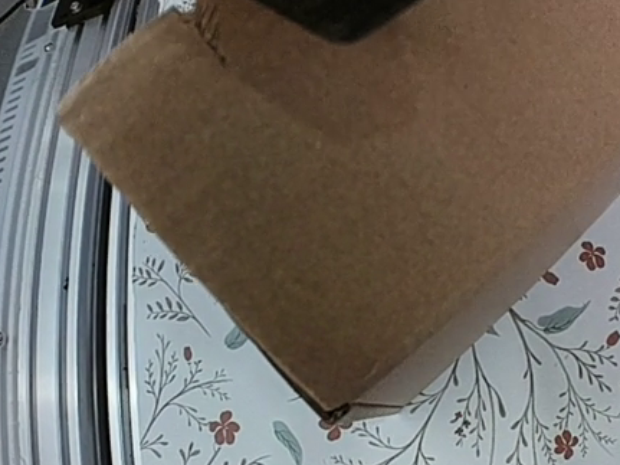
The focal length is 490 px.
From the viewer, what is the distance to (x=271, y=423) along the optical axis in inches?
9.93

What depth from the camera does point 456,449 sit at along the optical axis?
0.226 metres

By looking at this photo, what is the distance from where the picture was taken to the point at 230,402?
0.859ft

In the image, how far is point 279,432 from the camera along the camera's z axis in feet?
0.819

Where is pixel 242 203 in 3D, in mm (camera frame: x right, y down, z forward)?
(-10, -4, 69)

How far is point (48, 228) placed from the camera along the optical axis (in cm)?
33.5

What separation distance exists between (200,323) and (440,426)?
0.148 meters

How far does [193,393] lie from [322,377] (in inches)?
8.82

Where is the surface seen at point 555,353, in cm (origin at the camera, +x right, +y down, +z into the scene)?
(12.9, 6.3, 23.0)

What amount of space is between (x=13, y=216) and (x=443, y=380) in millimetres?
341

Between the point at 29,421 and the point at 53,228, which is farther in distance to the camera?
the point at 53,228

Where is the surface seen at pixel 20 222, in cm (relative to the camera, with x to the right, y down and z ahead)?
(-23.0, -1.0, 34.5)

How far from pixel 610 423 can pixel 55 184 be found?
1.330 ft

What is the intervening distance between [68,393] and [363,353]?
290mm

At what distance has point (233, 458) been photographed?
25.0 cm

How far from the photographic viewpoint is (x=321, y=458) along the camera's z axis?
24.0cm

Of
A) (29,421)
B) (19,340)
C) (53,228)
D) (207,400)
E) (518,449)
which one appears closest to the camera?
(518,449)

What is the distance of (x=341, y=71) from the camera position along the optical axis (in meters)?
0.067

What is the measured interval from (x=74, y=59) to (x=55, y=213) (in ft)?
0.512

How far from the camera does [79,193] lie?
1.115 feet

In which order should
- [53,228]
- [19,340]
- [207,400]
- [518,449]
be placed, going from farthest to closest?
1. [53,228]
2. [19,340]
3. [207,400]
4. [518,449]

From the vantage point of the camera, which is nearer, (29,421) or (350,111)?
(350,111)
